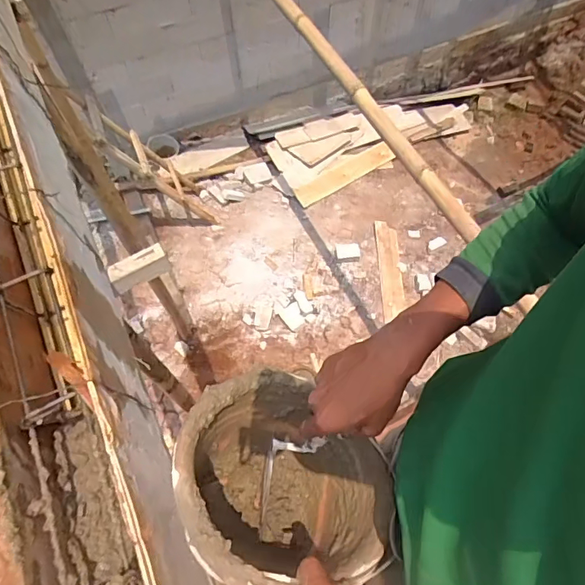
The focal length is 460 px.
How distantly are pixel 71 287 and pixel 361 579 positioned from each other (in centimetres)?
50.1

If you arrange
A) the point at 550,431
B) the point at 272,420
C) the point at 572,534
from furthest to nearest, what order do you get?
the point at 272,420, the point at 550,431, the point at 572,534

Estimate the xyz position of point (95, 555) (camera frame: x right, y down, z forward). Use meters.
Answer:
(-0.239, 0.322, 0.586)

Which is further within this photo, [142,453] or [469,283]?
[142,453]

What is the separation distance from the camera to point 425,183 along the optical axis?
6.464ft

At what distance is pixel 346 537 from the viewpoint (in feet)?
1.753

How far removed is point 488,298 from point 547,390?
162 millimetres

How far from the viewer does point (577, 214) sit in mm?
392

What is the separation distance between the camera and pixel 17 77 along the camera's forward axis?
35.71 inches

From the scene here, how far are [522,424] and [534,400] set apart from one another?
0.078 feet

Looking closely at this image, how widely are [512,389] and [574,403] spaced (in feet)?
0.235

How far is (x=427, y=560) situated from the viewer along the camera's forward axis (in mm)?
390

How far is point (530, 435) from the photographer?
305mm

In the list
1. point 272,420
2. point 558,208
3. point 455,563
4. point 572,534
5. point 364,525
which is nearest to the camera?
point 572,534

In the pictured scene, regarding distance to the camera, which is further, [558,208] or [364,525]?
[364,525]

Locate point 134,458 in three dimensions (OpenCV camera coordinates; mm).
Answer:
(-195, 208, 594)

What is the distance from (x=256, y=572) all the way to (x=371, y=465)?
7.98 inches

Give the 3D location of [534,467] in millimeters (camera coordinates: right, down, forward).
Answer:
(162, 117, 297)

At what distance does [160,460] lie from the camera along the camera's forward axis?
26.83 inches

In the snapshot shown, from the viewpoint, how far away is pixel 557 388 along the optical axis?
27.4 centimetres

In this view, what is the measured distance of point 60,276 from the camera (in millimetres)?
636

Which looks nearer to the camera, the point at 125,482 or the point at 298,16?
the point at 125,482

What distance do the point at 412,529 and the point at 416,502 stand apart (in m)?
0.023
